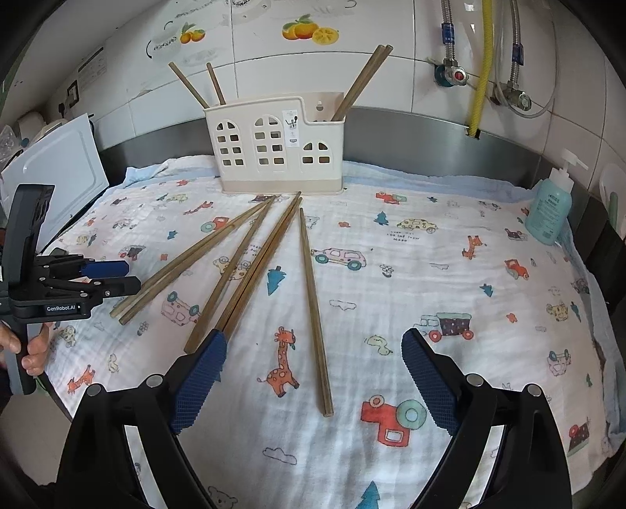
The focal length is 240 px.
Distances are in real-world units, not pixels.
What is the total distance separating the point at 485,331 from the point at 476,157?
356 millimetres

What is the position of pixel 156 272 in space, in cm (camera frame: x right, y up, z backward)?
(-17.7, -0.7, -23.3)

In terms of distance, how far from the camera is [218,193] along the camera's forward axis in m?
0.355

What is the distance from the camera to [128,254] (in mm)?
258

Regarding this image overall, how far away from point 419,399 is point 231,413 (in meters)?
0.127

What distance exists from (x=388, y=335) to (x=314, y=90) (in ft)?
1.356

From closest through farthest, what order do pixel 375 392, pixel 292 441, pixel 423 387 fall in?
pixel 423 387 < pixel 292 441 < pixel 375 392

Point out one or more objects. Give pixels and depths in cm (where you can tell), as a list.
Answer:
- holder (274, 149): 29.1 cm
- blue-green soap bottle (550, 212)

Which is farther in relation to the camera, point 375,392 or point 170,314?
point 170,314

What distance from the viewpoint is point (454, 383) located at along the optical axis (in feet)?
0.218

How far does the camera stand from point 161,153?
45.0 cm

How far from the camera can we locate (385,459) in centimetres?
10.6

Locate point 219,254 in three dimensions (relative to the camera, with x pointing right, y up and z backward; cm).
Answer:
(-10.0, 1.3, -24.7)

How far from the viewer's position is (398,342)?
168mm

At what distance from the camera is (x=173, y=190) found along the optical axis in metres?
0.385

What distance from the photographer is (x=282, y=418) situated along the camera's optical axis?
132 mm

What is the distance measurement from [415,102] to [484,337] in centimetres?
39.3

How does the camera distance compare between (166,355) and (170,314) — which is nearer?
(166,355)
